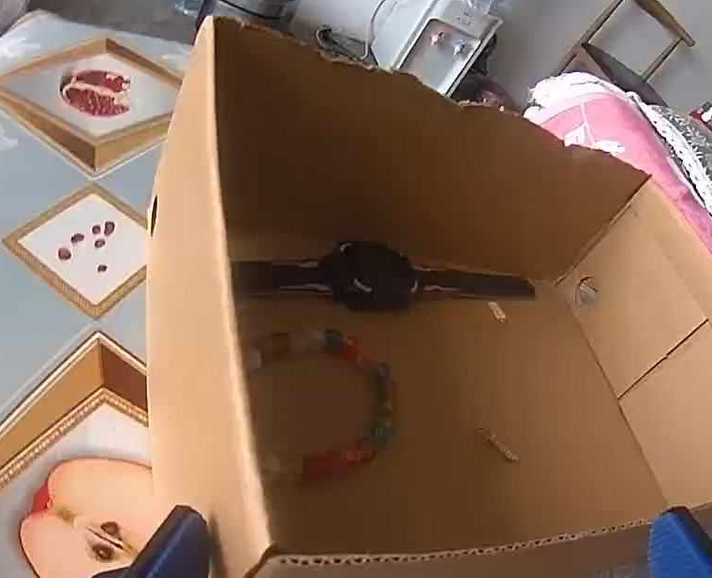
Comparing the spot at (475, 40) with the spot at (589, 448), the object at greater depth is the spot at (475, 40).
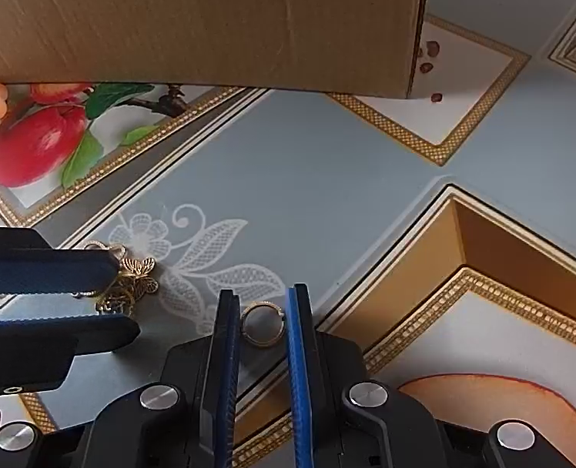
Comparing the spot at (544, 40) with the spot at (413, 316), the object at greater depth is the spot at (544, 40).
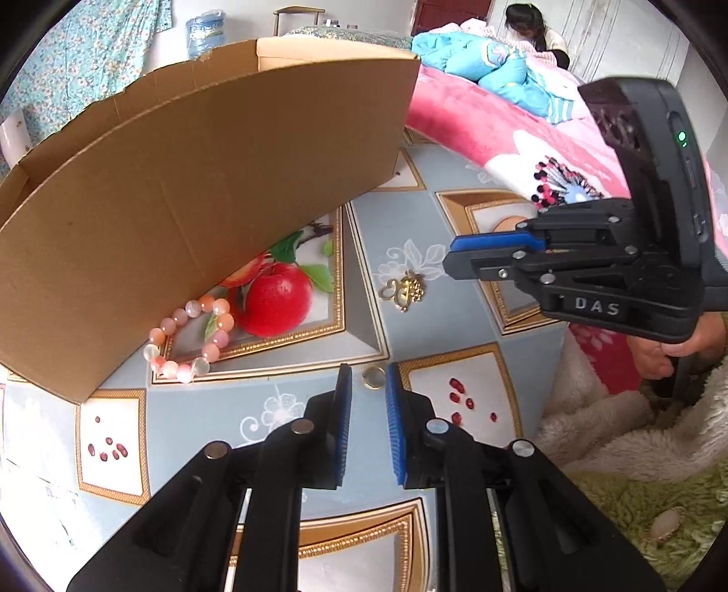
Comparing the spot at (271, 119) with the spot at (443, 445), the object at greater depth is the spot at (271, 119).
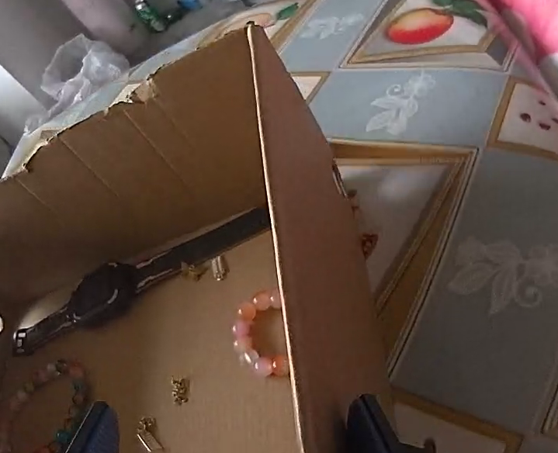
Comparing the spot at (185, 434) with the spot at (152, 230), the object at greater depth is the spot at (152, 230).
